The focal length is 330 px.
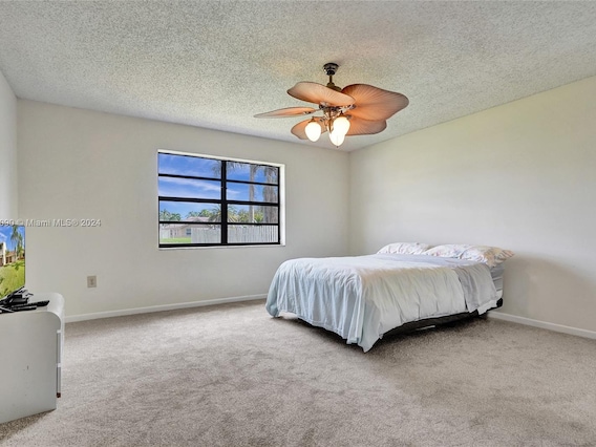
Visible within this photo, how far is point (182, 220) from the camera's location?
4.36m

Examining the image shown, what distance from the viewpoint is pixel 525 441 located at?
1.52m

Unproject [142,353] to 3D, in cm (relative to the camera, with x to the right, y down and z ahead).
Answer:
(-124, 103, 266)

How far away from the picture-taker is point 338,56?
253 cm

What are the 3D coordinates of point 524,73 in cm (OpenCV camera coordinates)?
(198, -131, 287)

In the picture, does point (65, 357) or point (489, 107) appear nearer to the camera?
point (65, 357)

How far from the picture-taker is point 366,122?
2.71 m

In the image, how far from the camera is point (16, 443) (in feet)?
5.12

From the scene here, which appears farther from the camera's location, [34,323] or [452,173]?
[452,173]

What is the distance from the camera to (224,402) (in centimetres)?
188

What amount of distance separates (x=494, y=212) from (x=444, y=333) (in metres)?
1.53

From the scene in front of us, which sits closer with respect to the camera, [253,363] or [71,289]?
[253,363]

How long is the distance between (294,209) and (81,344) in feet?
10.3

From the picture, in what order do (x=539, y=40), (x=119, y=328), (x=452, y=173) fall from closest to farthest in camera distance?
(x=539, y=40) → (x=119, y=328) → (x=452, y=173)

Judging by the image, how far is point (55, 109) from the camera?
3546mm

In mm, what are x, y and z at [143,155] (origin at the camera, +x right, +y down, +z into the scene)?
(-1854, -813, 4001)

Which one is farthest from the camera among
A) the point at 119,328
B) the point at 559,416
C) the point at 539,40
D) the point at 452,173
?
the point at 452,173

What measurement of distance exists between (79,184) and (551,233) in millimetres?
4917

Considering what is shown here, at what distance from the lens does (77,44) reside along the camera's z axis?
241cm

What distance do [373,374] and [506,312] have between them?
2201mm

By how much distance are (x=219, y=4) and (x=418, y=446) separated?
8.40ft

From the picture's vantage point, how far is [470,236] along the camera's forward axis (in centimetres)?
391

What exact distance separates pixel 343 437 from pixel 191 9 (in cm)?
250
